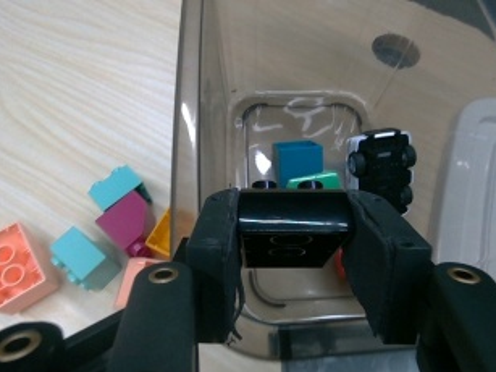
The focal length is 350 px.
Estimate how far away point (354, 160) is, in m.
0.233
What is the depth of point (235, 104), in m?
0.308
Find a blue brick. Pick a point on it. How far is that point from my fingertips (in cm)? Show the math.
Where the fingertips would meet: at (290, 214), depth ≈ 11.2 cm
Blue brick: at (298, 156), depth ≈ 24.9 cm
Ahead = object depth - fingertip depth = 24.9 - 11.2 = 13.7 cm
Right of the fingertips ≈ 1.6 cm
Down from the fingertips ≈ -3.3 cm
Distance = √(ahead² + right² + down²) = √(13.7² + 1.6² + (-3.3)²) = 14.2 cm
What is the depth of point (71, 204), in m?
0.260
